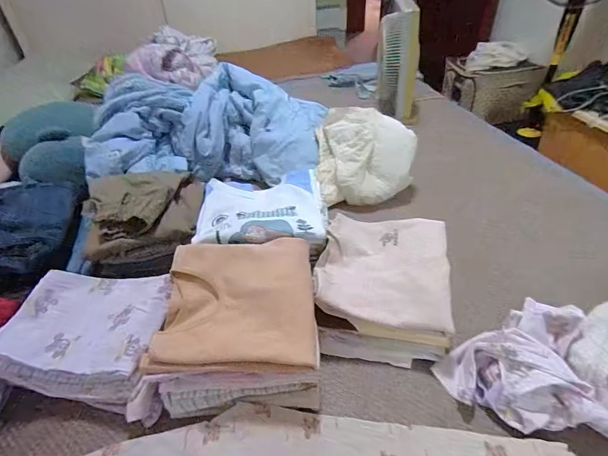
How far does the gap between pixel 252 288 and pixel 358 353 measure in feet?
0.656

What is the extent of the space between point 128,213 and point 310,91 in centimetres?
116.9

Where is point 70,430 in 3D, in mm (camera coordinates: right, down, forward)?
(-349, 303, 524)

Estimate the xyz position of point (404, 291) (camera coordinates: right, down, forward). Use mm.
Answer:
(167, 106, 584)

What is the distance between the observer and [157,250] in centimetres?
73.7

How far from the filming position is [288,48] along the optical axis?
1974mm

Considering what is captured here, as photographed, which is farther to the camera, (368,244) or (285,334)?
(368,244)

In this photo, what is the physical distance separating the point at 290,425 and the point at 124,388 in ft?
0.799

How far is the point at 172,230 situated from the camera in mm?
743

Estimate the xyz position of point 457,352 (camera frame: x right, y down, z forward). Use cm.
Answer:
(24.0, 19.4, 54.8)

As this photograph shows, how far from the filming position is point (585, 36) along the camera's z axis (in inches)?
74.05

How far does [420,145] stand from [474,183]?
277 millimetres

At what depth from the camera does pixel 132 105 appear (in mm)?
987

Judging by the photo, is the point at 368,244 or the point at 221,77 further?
the point at 221,77

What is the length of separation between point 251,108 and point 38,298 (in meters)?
0.716

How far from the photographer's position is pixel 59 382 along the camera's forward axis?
20.83 inches

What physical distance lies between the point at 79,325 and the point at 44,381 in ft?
0.291

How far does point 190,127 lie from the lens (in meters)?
1.030

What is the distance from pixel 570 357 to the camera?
1.657 ft

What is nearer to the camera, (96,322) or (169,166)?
(96,322)

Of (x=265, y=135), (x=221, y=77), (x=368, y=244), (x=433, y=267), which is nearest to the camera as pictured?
(x=433, y=267)

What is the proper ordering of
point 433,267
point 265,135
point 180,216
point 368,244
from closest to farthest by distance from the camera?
point 433,267, point 368,244, point 180,216, point 265,135

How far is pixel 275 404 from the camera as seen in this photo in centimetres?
50.6
